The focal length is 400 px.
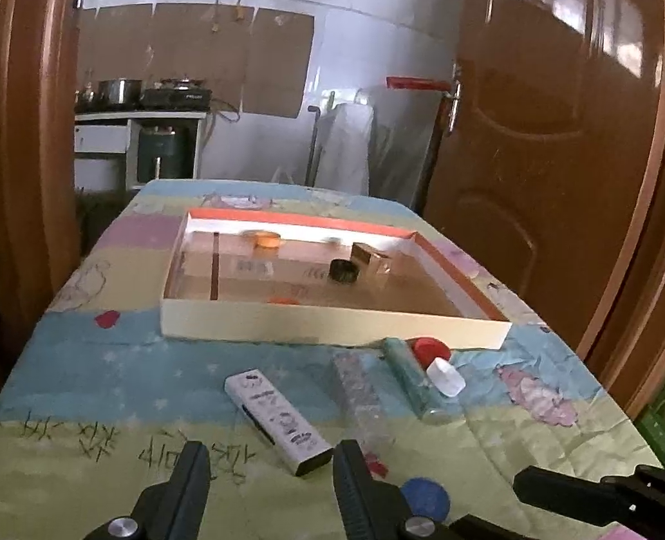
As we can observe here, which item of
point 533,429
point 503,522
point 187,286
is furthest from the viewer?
point 187,286

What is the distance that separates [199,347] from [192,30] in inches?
87.83

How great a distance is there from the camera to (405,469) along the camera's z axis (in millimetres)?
201

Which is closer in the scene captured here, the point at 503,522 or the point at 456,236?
the point at 503,522

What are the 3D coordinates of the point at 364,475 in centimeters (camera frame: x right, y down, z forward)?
(1.0, 5.2, 9.2)

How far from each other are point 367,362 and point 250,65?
217.8 cm

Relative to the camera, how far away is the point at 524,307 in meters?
0.483

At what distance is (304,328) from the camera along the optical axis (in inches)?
11.29

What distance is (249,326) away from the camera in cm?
27.5

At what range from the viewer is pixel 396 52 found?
2.179m

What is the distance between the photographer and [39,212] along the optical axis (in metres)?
0.262

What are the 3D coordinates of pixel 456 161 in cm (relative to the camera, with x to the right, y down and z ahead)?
(40.3, -35.8, 120.5)

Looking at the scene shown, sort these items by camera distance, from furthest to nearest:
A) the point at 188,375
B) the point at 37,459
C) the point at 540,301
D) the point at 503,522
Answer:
1. the point at 540,301
2. the point at 188,375
3. the point at 503,522
4. the point at 37,459

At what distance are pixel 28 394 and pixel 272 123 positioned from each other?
2.195 m

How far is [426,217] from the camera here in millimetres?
1396

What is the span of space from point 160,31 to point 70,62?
2048mm

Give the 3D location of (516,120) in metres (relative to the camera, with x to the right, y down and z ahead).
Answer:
(0.481, -0.404, 0.899)

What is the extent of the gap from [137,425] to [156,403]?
21 millimetres

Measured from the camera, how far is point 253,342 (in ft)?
0.926

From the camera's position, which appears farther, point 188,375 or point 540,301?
point 540,301

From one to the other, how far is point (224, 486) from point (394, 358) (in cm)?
16.4

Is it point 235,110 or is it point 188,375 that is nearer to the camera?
point 188,375

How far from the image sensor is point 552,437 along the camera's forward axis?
9.92 inches
